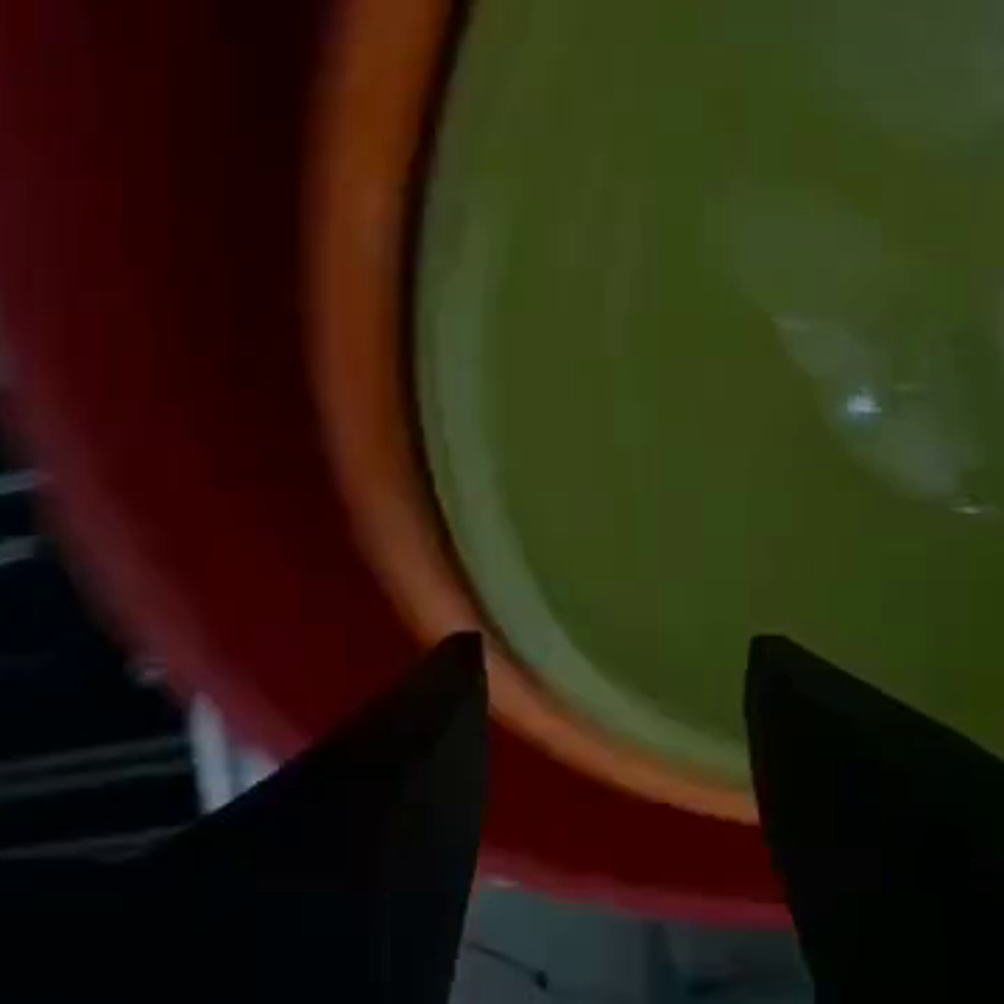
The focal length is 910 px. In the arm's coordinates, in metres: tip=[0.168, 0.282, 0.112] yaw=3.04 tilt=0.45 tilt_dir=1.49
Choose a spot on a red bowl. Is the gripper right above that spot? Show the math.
Red bowl: at (163, 361)
Spot straight below the gripper: (599, 446)
Gap right in the image ~ -0.051 m
Gap up in the image ~ 0.030 m
Image right, in the arm's axes = (cos(yaw), sin(yaw)) = (cos(3.04), sin(3.04)) = (-0.995, 0.101)
Image up, in the arm's axes = (-sin(yaw), cos(yaw)) = (-0.101, -0.995)
Move = gap right * image right + gap up * image up = -0.051 * (-0.995, 0.101) + 0.030 * (-0.101, -0.995) = (0.048, -0.035) m
Target = tip + move = (0.168, 0.282) + (0.048, -0.035) = (0.216, 0.247) m
Distance to move = sqrt(0.048**2 + (-0.035)**2) = 0.059 m
Lined up (within 0.02 m)? 0.059 >= 0.02, so no
